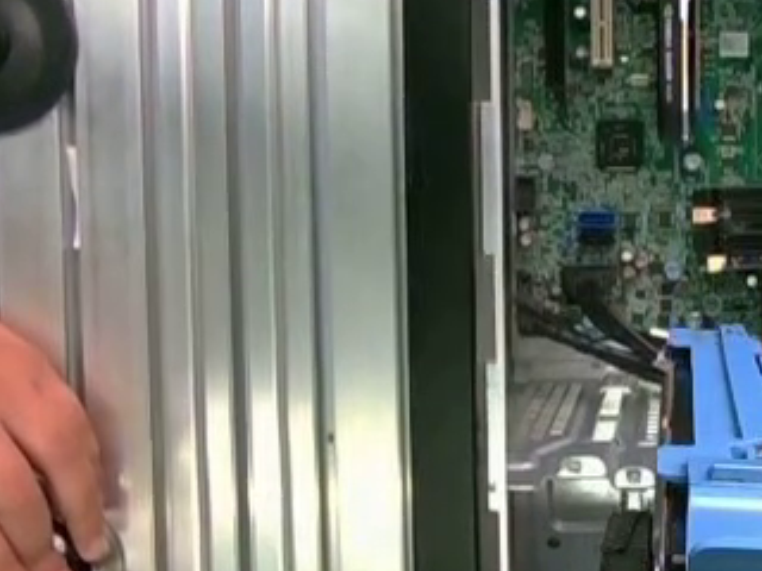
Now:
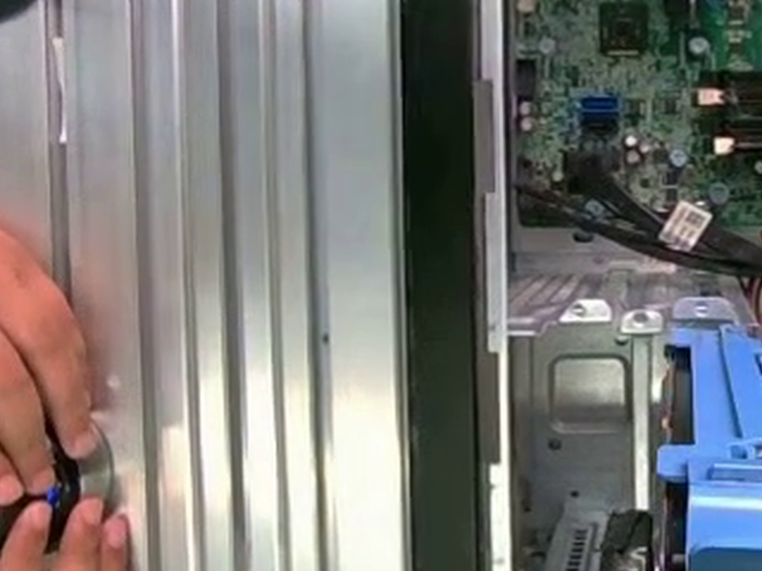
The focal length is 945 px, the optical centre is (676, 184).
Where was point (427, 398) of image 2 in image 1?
[433, 559]
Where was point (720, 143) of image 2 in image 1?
[713, 261]
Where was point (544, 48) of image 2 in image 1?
[542, 164]
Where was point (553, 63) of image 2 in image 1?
[552, 177]
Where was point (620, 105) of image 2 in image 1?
[616, 220]
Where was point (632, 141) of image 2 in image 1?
[628, 256]
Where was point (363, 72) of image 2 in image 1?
[367, 182]
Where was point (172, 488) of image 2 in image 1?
out of view
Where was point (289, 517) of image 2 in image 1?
out of view
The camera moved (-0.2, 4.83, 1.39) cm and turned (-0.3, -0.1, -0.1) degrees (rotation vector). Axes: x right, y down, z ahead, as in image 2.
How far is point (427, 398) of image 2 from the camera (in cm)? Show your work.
Match in image 1: (433, 559)
Lens distortion: small
With the camera's turn undone = (433, 559) rotated by (0.3, 0.1, 0.1) degrees = (435, 553)
Disparity in y = 553 - 398 = 155 px
Pixels from centre = 553 - 184 = 369 px
Depth = (focal length * move down - pixels from centre * move ahead) / disparity = (945 * 4.83 - 369 * 1.39) / 155 = (4564.35 - 512.91) / 155 = 4051.44 / 155 = 26.1 cm
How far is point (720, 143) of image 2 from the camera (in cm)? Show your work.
Match in image 1: (713, 261)
Lens distortion: small
With the camera's turn undone = (713, 261) rotated by (0.3, 0.1, 0.1) degrees = (715, 256)
Disparity in y = 256 - 143 = 113 px
Pixels from centre = 256 - 184 = 72 px
Depth = (focal length * move down - pixels from centre * move ahead) / disparity = (945 * 4.83 - 72 * 1.39) / 113 = (4564.35 - 100.08) / 113 = 4464.27 / 113 = 39.5 cm
